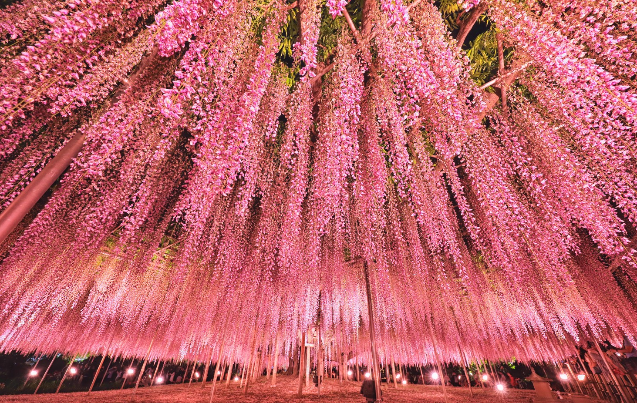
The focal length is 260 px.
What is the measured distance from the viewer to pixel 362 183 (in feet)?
12.4

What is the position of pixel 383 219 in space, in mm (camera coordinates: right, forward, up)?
(1105, 4249, -314)

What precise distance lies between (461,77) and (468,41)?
1.17 metres

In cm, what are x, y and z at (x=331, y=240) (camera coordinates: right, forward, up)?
(33, 600, -92)

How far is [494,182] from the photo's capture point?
3.37m

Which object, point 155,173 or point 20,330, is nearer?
point 155,173

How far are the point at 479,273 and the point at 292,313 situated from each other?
5.25 metres

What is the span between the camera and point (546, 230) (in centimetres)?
396

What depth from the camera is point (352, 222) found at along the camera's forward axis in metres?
5.11

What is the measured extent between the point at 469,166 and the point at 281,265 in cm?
329

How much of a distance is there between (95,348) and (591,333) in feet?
60.2

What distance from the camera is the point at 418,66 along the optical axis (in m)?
2.45

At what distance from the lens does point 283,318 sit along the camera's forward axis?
9357 millimetres

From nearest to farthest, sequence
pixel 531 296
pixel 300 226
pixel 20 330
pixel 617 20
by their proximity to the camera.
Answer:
pixel 617 20 < pixel 300 226 < pixel 531 296 < pixel 20 330

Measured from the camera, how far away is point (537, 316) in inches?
277

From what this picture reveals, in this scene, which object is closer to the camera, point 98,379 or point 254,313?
point 254,313

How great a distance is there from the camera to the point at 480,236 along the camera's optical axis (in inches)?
192

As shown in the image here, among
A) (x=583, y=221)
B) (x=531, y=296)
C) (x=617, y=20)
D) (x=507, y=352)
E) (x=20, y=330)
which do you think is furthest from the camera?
(x=507, y=352)

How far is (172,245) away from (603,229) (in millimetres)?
7251

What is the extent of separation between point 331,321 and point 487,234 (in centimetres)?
722

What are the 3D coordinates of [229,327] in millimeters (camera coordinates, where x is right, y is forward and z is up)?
(-2323, 6825, -3328)

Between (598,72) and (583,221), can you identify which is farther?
(583,221)

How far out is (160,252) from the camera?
18.3 ft
